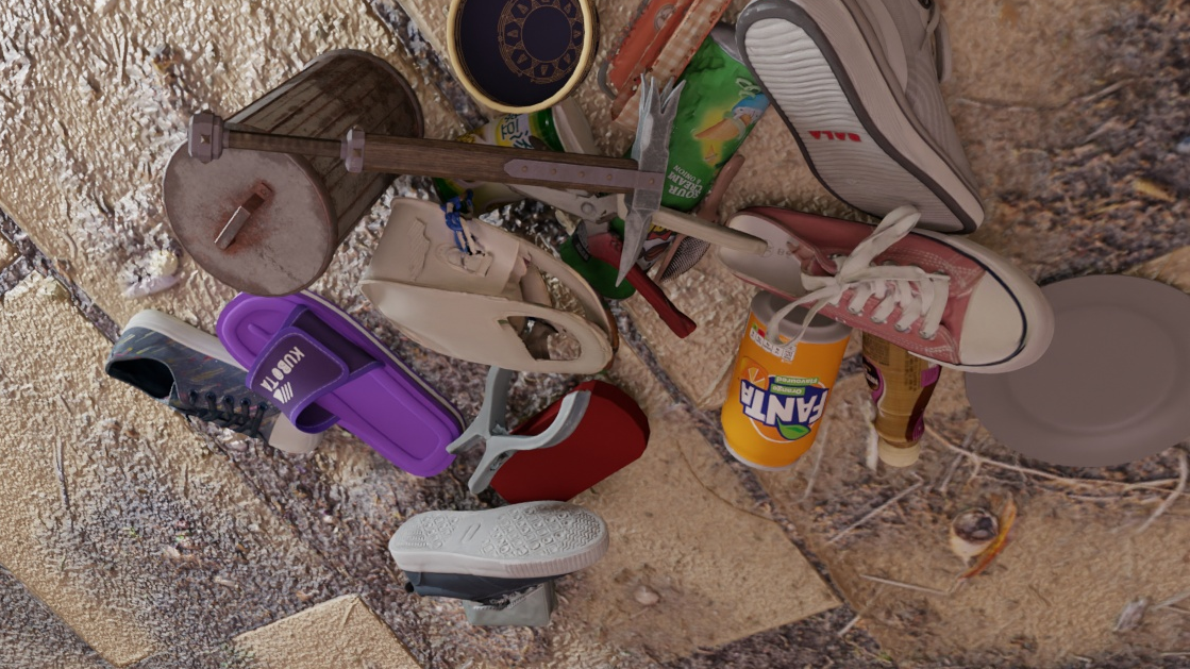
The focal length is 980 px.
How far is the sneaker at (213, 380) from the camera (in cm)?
99.1
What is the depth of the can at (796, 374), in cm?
79.7
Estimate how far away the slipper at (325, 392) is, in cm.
92.9
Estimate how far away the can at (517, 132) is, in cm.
77.0
